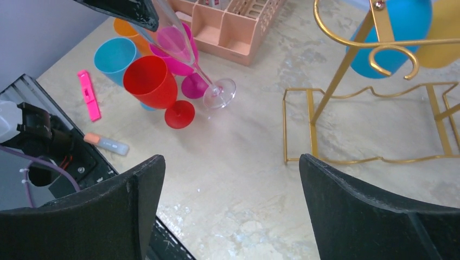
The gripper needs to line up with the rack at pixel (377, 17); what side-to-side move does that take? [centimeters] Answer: right 12
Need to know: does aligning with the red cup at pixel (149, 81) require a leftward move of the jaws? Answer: Yes.
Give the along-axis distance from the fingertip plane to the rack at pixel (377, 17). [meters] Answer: 0.11
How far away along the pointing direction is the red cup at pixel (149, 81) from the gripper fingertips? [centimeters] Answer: 29
